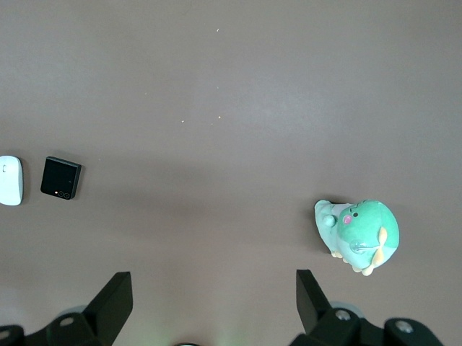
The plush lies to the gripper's right.
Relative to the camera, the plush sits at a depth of 18.7 inches.
